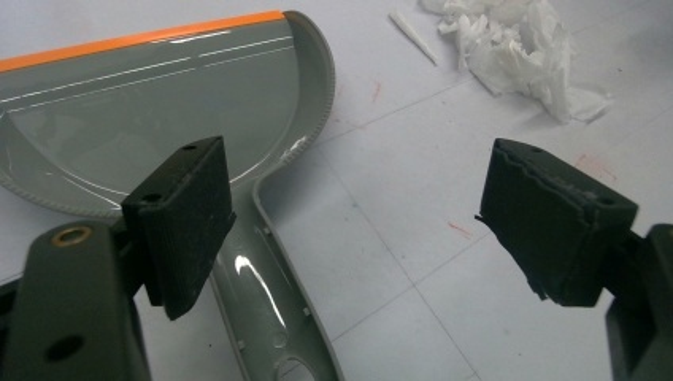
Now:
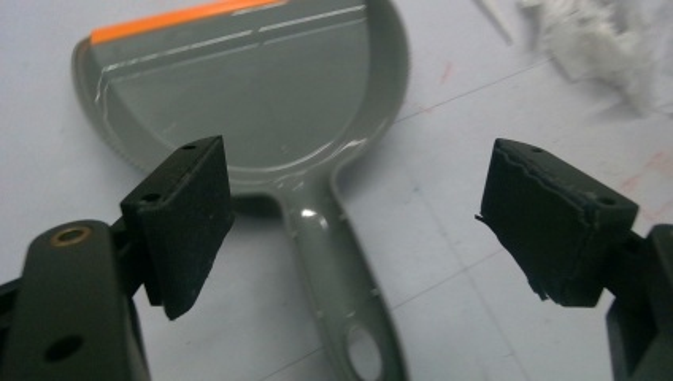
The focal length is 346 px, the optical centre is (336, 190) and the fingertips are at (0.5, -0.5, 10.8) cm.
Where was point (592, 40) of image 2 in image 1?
[506, 57]
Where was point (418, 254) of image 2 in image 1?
[361, 272]
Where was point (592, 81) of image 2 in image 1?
[513, 95]
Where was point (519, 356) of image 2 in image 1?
[481, 375]
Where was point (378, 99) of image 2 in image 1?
[307, 113]
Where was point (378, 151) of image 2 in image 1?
[311, 168]
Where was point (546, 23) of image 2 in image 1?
[463, 44]
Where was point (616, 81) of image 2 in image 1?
[534, 94]
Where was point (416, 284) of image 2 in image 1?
[363, 306]
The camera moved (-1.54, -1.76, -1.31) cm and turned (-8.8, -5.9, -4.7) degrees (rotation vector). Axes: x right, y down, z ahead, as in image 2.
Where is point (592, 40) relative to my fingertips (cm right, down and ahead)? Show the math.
Match in image 1: (506, 57)
Lens distortion: small
Corrected for the turn = (506, 57) rotated by (8.8, 5.9, 4.7) degrees = (583, -1)
Shift in y = -1 − 40 = -41 px
Pixels from centre = -1 − 190 = -191 px
Depth = (focal length × move down − pixels from centre × move ahead) ÷ shift = (346 × (-1.76) − (-191) × (-1.31)) ÷ (-41) = (-608.96 − 250.21) ÷ (-41) = -859.17 ÷ (-41) = 21.0 cm
Right of the camera ≈ 15.7 cm
Down from the camera ≈ -9.2 cm
From the fingertips = (right, down, depth) − fingertips = (15.7, -9.2, 21.0) − (0.5, -0.5, 10.8) = (15.2, -8.7, 10.2) cm
Between the fingers? no
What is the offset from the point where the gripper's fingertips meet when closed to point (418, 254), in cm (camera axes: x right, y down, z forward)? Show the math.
Match in image 1: (361, 272)
Lens distortion: small
Corrected for the turn = (361, 272) rotated by (8.8, 5.9, 4.7) degrees = (392, 221)
Shift in y = 221 − 254 = -33 px
Pixels from centre = 221 − 190 = 31 px
Depth = (focal length × move down − pixels from centre × move ahead) ÷ shift = (346 × (-1.76) − 31 × (-1.31)) ÷ (-33) = (-608.96 − (-40.61)) ÷ (-33) = -568.35 ÷ (-33) = 17.2 cm
Right of the camera = (x − centre x) × depth ÷ focal length = (418 − 336) × 17.2 ÷ 346 = 4.1 cm
Down from the camera = (y − centre y) × depth ÷ focal length = (254 − 190) × 17.2 ÷ 346 = 3.2 cm
From the fingertips = (right, down, depth) − fingertips = (4.1, 3.2, 17.2) − (0.5, -0.5, 10.8) = (3.6, 3.7, 6.4) cm
Between the fingers? no
